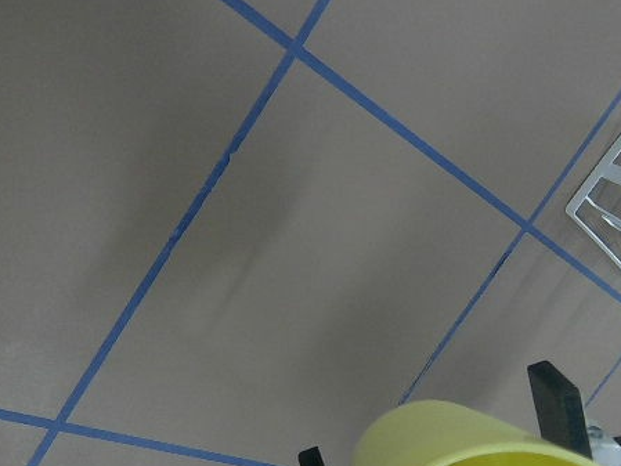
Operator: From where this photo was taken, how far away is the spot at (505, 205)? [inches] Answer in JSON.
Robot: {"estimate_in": 29.2}
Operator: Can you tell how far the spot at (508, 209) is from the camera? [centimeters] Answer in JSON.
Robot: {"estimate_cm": 74.7}
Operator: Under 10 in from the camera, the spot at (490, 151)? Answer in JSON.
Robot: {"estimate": false}
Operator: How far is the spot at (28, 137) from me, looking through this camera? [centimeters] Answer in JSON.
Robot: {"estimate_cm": 46.3}
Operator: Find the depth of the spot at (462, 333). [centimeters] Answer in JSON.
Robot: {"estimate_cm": 80.4}
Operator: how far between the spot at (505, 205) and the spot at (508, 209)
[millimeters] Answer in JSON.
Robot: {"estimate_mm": 9}
